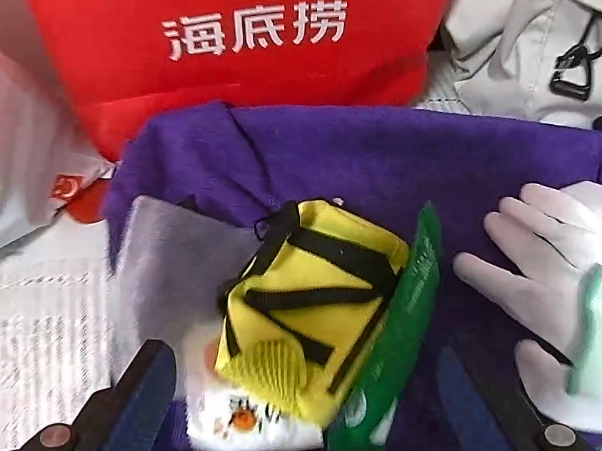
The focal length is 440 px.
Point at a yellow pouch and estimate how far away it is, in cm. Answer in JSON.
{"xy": [308, 305], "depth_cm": 19.7}
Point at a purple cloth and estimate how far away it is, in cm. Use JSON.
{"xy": [236, 164], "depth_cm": 24.8}
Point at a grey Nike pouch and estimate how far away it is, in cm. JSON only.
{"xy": [573, 22], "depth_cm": 21.7}
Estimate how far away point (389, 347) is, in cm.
19.1
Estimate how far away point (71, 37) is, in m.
0.18
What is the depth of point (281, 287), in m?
0.20
